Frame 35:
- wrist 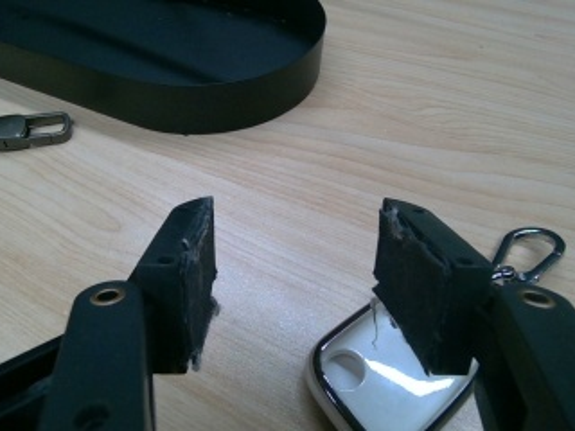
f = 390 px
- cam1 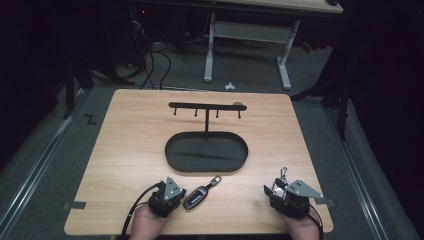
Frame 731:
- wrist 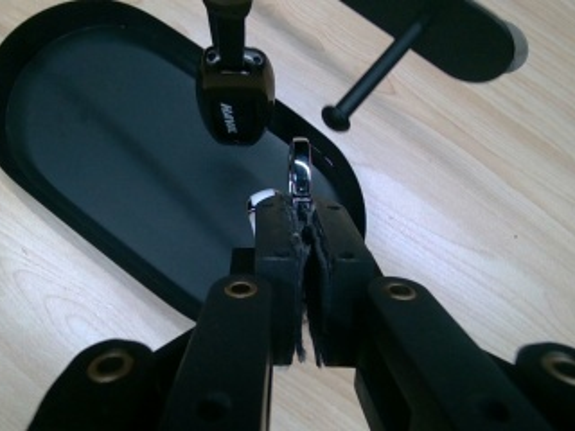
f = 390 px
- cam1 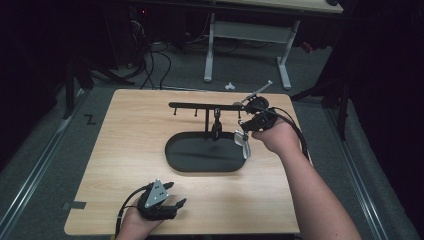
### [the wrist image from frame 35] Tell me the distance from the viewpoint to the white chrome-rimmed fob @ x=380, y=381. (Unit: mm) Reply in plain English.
The white chrome-rimmed fob @ x=380, y=381 is at a depth of 121mm.

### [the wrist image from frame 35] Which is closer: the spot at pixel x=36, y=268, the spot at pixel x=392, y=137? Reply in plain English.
Between the spot at pixel x=392, y=137 and the spot at pixel x=36, y=268, the nearer to the camera turns out to be the spot at pixel x=36, y=268.

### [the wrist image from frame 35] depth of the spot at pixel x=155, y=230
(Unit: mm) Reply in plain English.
From where the picture was taken, the spot at pixel x=155, y=230 is about 168mm away.

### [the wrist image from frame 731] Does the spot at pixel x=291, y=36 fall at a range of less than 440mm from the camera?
yes

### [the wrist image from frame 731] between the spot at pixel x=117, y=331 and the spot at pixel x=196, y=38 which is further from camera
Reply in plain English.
Between the spot at pixel x=117, y=331 and the spot at pixel x=196, y=38, the more distant from the lens is the spot at pixel x=196, y=38.

